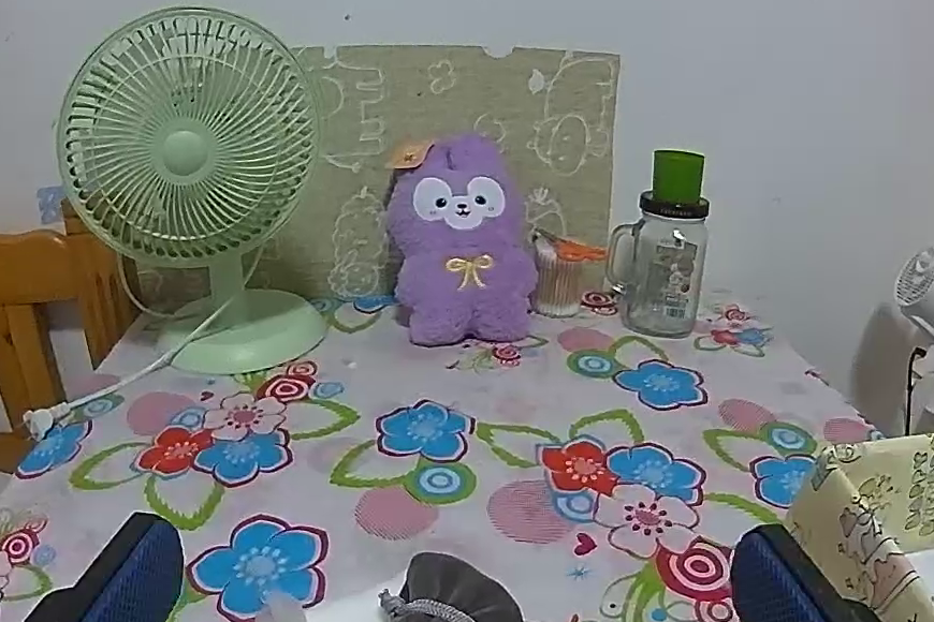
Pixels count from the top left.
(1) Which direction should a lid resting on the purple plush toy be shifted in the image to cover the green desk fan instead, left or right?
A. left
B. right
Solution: A
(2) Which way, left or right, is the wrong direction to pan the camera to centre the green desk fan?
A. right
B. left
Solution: A
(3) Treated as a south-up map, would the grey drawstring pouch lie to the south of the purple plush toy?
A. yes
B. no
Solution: B
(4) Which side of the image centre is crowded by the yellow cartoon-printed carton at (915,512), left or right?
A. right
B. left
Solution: A
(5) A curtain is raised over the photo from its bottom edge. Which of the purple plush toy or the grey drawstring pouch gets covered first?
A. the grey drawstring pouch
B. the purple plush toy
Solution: A
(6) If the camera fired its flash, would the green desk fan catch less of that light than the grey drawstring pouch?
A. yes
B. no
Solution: A
